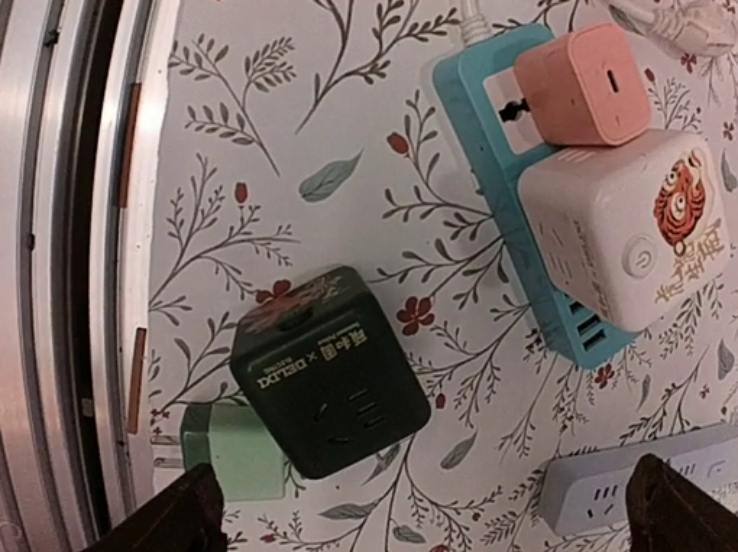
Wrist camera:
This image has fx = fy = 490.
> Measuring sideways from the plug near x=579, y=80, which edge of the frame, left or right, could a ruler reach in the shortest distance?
right
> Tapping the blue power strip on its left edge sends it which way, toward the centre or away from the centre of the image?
away from the centre
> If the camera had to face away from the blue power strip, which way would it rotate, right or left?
left
